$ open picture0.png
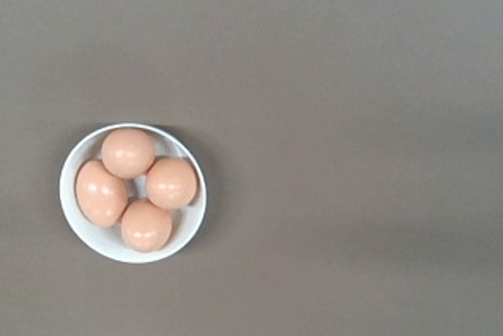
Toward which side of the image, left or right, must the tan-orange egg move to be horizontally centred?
right
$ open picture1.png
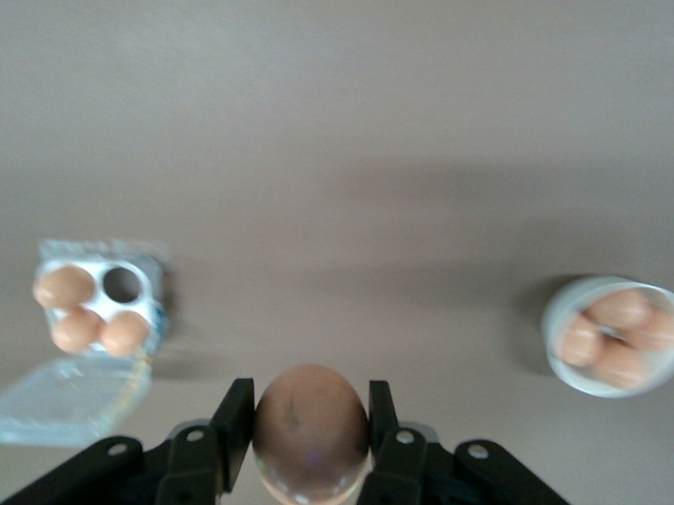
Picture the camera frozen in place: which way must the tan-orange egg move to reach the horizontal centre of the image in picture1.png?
right
